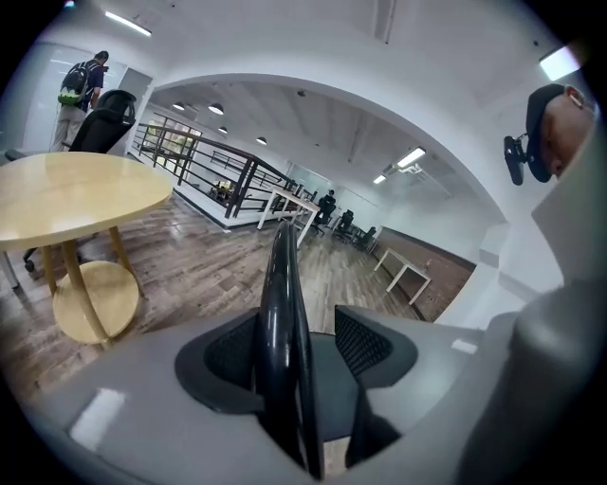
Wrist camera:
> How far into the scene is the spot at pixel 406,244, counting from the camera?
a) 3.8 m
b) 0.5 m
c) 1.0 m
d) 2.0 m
a
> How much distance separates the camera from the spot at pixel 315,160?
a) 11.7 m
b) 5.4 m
b
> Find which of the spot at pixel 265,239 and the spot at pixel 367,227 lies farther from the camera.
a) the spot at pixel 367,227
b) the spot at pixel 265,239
a
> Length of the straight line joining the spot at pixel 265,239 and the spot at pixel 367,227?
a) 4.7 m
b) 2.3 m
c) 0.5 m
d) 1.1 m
a
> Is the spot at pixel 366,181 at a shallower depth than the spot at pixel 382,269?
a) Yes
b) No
b
